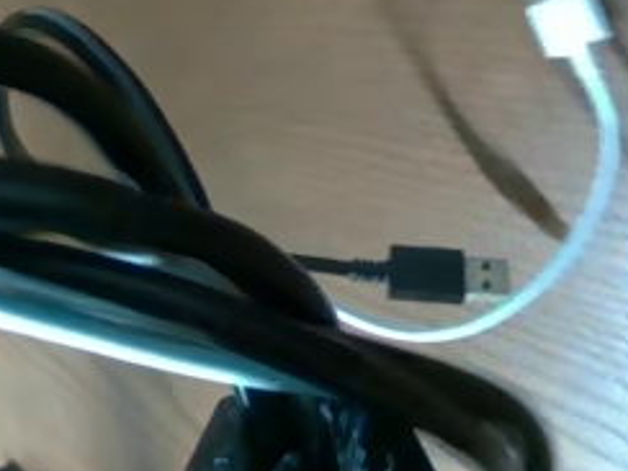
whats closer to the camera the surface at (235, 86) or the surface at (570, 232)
the surface at (570, 232)
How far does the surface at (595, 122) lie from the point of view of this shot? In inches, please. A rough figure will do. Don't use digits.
nine inches
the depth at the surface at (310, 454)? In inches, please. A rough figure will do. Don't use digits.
three inches
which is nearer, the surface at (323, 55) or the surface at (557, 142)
the surface at (557, 142)
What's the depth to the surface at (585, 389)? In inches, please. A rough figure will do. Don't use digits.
ten inches
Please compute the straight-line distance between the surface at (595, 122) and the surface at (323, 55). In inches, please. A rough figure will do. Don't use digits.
four inches
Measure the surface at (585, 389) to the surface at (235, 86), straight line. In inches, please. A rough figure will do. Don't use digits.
six inches
